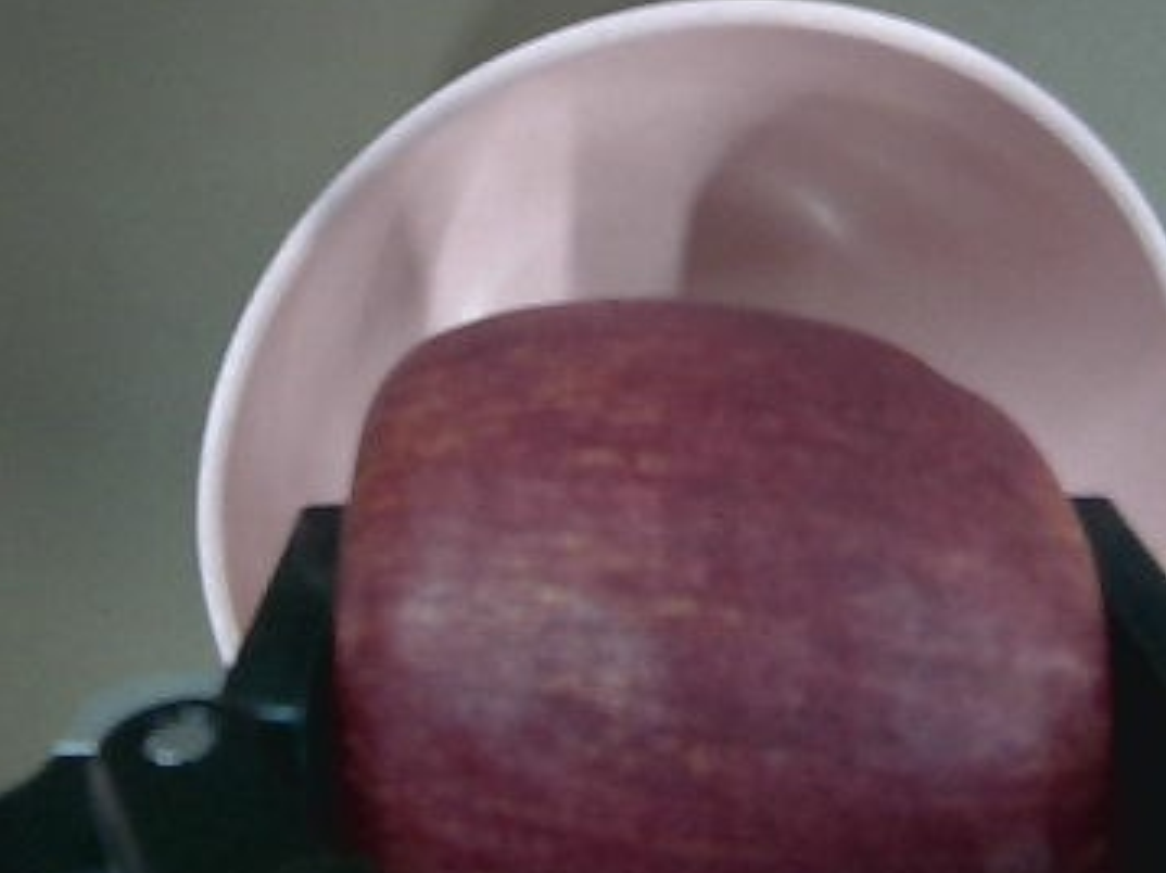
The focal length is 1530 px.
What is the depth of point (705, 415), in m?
0.14
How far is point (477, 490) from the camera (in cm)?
13.5
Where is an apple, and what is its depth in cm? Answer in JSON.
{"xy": [721, 659], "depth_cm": 12.2}
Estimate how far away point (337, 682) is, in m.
0.12
